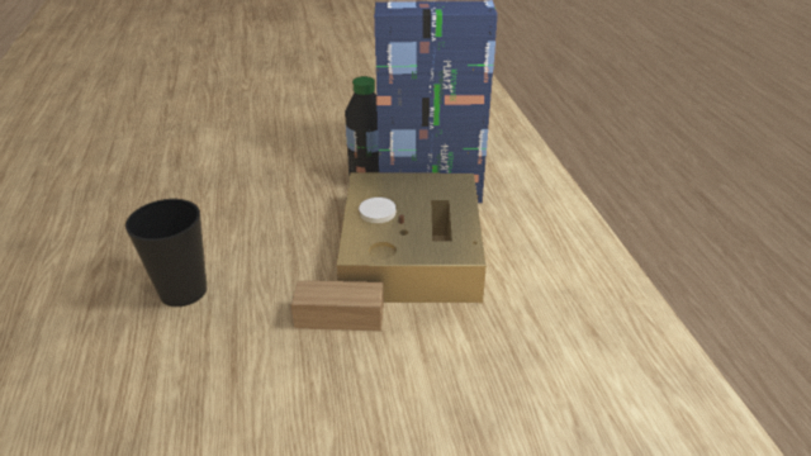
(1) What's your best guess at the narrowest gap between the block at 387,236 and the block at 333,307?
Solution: 0.2 in.
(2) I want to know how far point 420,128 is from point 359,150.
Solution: 4.6 in.
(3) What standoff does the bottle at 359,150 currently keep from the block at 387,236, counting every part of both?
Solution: 2.3 in.
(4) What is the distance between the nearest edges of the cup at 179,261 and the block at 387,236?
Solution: 5.8 in.
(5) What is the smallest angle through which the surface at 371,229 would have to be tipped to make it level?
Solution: 1 degree.
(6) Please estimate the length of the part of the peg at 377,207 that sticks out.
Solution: 0.3 in.
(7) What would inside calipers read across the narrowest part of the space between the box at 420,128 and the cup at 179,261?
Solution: 9.5 in.
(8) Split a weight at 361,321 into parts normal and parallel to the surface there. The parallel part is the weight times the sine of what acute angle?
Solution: 90 degrees.
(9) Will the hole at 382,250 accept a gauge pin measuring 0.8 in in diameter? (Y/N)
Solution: Y.
